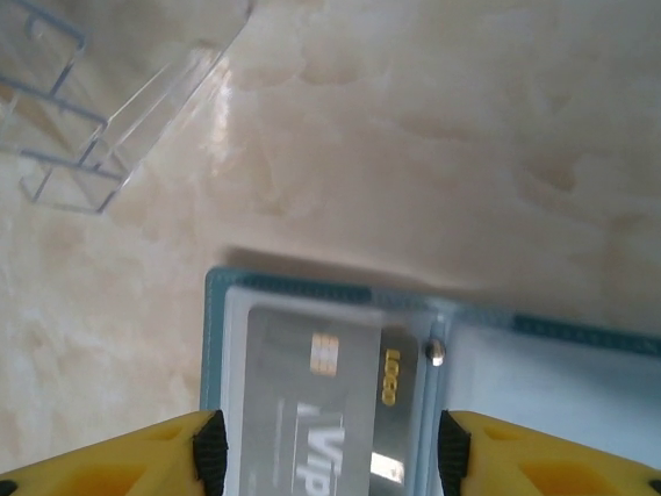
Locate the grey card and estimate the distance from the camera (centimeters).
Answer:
(307, 372), 13.7 centimeters

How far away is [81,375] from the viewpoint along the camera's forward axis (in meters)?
0.20

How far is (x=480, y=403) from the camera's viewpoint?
0.395ft

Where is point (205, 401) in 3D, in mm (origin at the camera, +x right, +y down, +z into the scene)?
(-44, 54, 159)

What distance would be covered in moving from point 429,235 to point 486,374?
0.04 m

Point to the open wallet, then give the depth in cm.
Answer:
(562,383), 11.2 cm

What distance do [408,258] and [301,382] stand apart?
0.05m

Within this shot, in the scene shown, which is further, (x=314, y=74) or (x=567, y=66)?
(x=314, y=74)

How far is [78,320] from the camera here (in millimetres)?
200

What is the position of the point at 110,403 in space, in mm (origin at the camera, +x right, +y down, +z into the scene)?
(-95, 68, 195)

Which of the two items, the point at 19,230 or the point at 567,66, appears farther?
the point at 19,230

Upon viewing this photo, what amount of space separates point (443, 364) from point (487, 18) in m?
0.10

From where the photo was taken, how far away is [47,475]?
6.4 centimetres

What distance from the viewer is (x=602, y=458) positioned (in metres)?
0.07

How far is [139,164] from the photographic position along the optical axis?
0.18 m

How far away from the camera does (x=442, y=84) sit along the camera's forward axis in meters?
0.13

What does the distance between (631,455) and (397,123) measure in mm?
104

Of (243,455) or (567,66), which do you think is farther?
(243,455)

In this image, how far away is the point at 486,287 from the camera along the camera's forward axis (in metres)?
0.13
